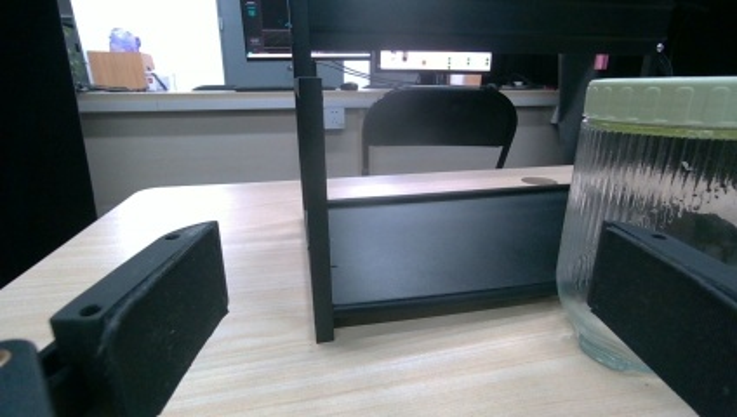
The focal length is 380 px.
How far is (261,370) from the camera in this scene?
18.8 cm

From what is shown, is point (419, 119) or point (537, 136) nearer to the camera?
point (419, 119)

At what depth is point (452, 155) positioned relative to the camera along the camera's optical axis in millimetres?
1725

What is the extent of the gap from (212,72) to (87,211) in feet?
8.49

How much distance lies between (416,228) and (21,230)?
1.08m

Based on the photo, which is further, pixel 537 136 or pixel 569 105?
pixel 537 136

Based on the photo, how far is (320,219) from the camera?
0.606ft

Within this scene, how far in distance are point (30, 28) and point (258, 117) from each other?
2.277 ft

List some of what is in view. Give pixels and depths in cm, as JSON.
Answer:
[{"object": "jar", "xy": [649, 209], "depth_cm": 15.0}]

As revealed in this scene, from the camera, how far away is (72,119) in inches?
39.29

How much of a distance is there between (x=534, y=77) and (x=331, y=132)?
3.694ft

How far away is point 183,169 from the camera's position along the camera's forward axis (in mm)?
1480

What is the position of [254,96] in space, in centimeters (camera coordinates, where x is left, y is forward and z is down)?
(44.0, 144.9, -43.3)

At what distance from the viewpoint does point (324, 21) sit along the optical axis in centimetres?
32.8

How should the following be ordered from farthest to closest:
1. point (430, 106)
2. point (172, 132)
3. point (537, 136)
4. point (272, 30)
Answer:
point (537, 136)
point (272, 30)
point (172, 132)
point (430, 106)

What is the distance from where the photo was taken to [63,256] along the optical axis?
1.024ft

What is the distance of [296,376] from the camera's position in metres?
0.18

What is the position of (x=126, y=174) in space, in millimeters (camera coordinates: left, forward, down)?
(933, 1440, -132)
